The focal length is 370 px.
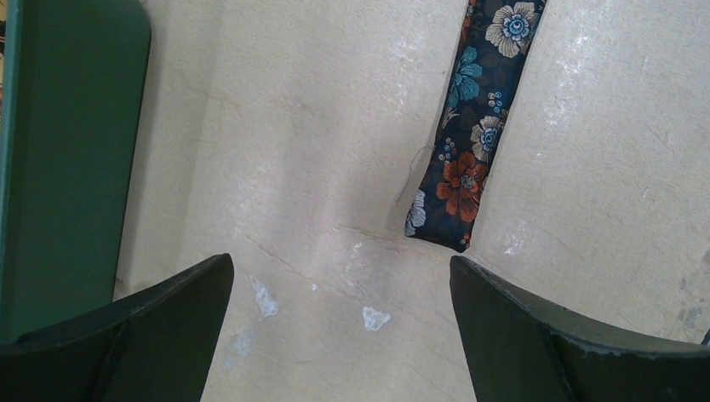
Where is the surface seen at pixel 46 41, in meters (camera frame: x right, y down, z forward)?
(-0.122, -0.063, 0.145)

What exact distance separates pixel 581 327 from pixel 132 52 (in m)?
0.233

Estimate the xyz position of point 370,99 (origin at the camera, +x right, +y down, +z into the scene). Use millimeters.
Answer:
(9, -56, 203)

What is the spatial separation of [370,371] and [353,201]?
111 mm

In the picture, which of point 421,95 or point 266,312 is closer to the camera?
point 421,95

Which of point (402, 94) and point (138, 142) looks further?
point (138, 142)

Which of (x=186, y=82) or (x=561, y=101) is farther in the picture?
(x=186, y=82)

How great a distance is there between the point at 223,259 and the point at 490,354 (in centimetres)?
9.9

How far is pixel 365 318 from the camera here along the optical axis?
228 mm

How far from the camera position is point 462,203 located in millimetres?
178

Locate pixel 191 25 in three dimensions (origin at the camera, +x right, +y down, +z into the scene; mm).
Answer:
(-93, -100, 209)

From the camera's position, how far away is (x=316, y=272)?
0.742ft

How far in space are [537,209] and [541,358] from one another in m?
0.144

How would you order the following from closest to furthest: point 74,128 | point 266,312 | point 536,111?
point 74,128 < point 536,111 < point 266,312

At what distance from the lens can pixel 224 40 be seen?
20.8 cm

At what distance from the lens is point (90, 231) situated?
20.4cm

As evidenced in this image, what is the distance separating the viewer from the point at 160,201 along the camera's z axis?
0.232 m

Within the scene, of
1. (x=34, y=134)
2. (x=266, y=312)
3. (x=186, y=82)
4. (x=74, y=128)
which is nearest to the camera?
(x=34, y=134)

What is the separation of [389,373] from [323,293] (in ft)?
0.221

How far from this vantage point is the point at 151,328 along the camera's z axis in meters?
0.090

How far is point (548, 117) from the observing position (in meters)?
0.193

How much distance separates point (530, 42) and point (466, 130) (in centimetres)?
5.3

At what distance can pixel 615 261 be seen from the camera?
202 mm
